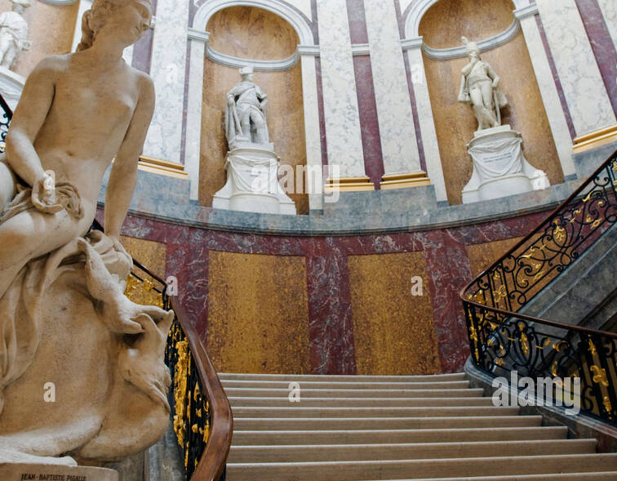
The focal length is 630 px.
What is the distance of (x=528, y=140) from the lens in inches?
400

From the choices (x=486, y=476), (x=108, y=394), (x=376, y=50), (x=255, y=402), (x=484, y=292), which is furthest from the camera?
(x=376, y=50)

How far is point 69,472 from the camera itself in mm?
2087

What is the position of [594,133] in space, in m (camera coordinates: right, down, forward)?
(4.09, -1.54, 9.04)

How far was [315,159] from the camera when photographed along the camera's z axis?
33.4ft

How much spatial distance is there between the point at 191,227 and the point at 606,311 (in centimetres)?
520

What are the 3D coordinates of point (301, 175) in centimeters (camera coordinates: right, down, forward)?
(-12, -108, 1031)

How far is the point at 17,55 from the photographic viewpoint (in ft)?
30.1

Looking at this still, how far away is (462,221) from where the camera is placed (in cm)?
893

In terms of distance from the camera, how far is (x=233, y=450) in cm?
401

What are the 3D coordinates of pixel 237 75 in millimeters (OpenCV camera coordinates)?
(-1293, -3014, 11363)

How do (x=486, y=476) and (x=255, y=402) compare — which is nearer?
(x=486, y=476)

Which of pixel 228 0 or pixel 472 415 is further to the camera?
pixel 228 0

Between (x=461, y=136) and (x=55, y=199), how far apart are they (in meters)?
9.20

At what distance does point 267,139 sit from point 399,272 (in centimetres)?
319

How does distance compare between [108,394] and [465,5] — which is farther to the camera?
[465,5]

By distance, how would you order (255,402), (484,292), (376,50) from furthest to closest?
(376,50) → (484,292) → (255,402)

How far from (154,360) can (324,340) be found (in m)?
6.09

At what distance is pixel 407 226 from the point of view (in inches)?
358

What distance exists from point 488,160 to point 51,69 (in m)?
8.14

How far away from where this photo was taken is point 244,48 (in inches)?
462

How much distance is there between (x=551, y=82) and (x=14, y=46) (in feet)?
26.9

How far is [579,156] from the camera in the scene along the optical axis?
9.02m
